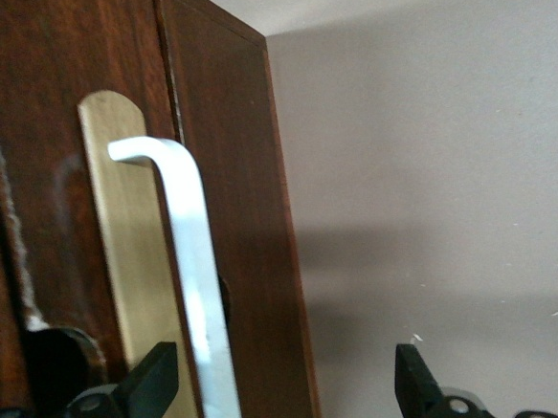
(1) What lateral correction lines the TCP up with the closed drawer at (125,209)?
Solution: left by 6.5 cm
